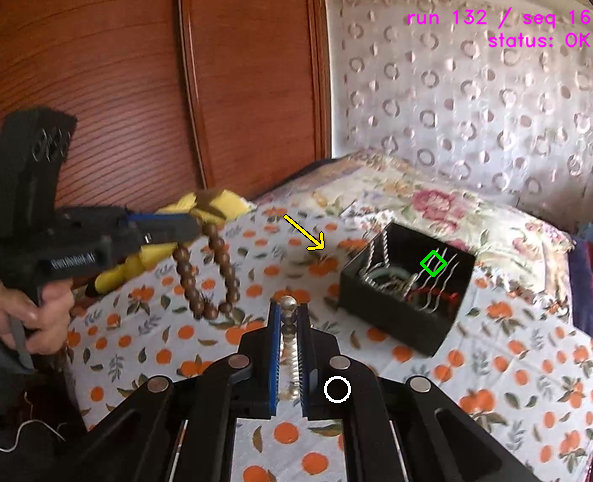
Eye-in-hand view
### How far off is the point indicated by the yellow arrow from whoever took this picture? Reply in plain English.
That's 15.4 in.

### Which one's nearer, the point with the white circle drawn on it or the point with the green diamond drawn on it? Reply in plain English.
The point with the white circle drawn on it is nearer.

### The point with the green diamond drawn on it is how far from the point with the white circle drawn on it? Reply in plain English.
Approximately 10.7 in.

